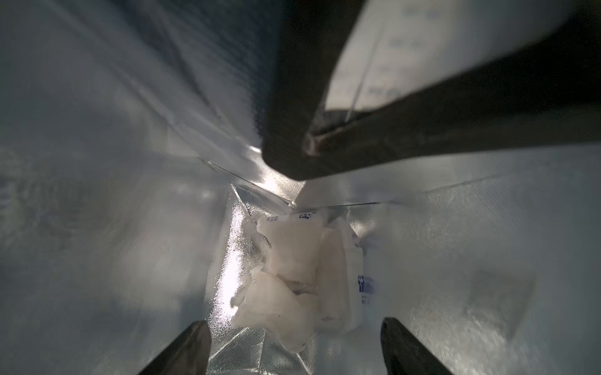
The offset in depth of point x=193, y=342 relative to point x=311, y=176 is 0.020m.
The distance of point x=311, y=176 from point x=193, y=342 is about 0.074m.
